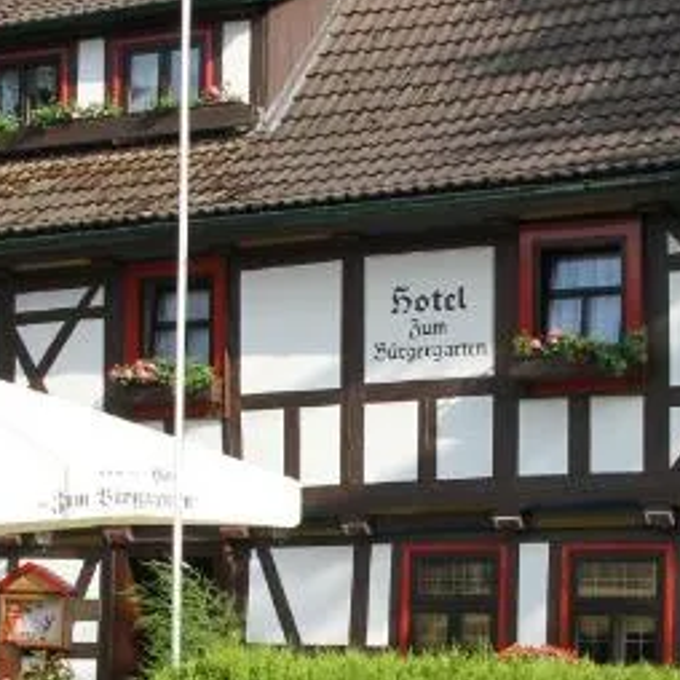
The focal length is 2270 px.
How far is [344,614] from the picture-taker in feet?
63.5

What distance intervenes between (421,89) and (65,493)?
29.8 feet

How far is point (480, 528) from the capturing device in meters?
18.9

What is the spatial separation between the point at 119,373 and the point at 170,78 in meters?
3.01

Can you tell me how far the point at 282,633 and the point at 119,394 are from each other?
8.86ft

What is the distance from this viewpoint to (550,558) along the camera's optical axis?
18577mm

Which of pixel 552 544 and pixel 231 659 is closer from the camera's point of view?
pixel 231 659

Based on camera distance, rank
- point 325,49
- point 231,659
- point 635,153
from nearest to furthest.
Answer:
1. point 231,659
2. point 635,153
3. point 325,49

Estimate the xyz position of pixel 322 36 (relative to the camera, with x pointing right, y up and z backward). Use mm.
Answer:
(-160, 2864, -21710)

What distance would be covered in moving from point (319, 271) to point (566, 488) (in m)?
3.05

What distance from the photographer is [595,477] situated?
60.2 feet

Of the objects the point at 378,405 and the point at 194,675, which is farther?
the point at 378,405

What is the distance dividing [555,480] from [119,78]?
239 inches

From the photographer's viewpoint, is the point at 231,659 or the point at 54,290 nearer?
the point at 231,659

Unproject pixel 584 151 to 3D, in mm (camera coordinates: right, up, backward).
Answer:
(1988, 1528, -18493)

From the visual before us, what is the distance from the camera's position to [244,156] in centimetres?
2051

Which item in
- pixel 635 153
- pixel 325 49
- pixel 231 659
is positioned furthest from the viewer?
pixel 325 49

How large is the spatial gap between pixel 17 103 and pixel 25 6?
92cm

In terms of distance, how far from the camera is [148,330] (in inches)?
818

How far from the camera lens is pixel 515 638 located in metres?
18.6

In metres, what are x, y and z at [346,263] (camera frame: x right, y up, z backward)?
(0.06, 0.66, -19.73)

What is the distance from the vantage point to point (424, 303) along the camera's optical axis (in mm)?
19340

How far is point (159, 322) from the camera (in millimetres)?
20827
